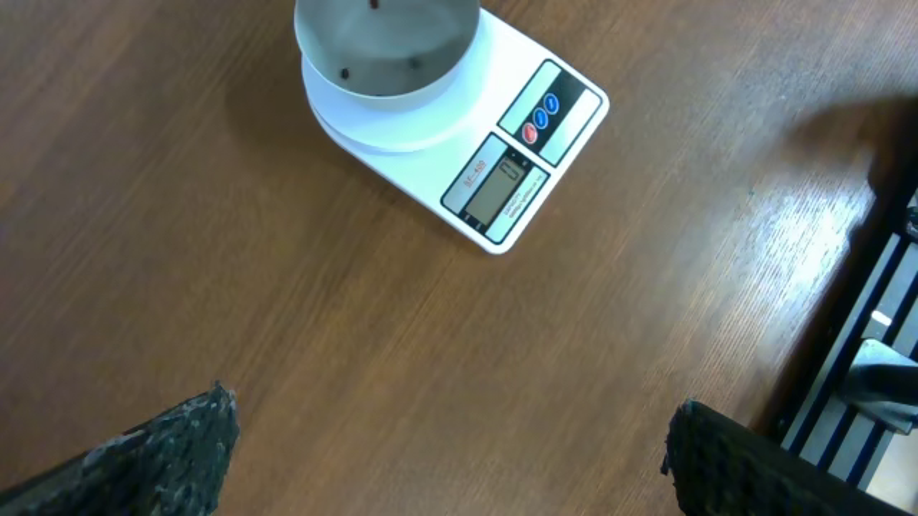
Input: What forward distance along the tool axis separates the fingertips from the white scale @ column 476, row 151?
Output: 27.6 cm
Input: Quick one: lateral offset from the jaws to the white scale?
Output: right: 1.3 cm
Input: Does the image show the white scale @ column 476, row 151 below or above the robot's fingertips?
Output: above
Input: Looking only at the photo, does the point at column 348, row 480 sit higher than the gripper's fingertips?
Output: no
